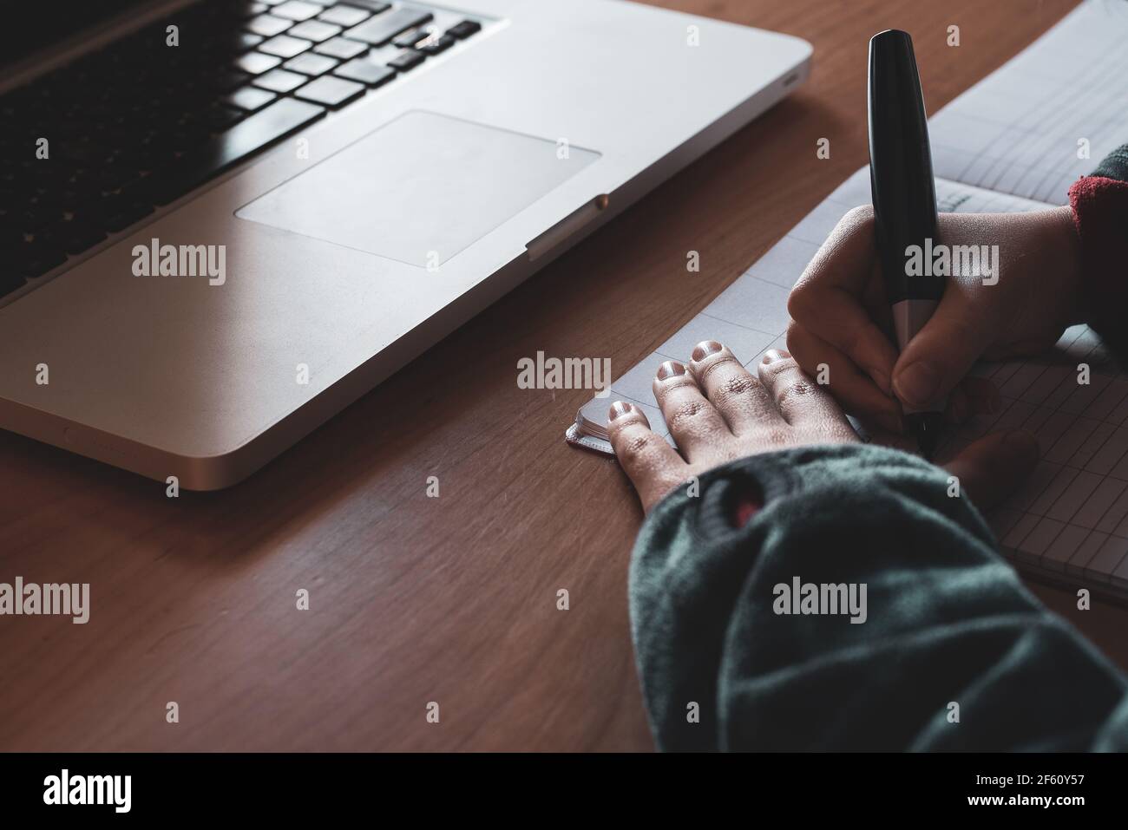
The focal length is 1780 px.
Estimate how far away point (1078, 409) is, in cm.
51.1
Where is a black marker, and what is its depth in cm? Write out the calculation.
Pixel: (902, 199)
Opposite edges: (889, 29), (926, 455)
Span in the image = √((926 − 889)² + (455 − 29)²) = 428 px
Actual span ≈ 12.4 cm
Depth = focal length × actual span / span in the image = 1780 × 12.4 / 428 = 51.6 cm
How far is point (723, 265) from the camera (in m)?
0.59
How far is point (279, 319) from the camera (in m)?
0.53
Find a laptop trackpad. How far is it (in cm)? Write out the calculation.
Pixel: (418, 186)
Opposite edges: (239, 217), (598, 156)
Span in the image = √((598 − 239)² + (217 − 156)²) = 364 px
Actual span ≈ 12.2 cm
Depth = focal length × actual span / span in the image = 1780 × 12.2 / 364 = 59.7 cm
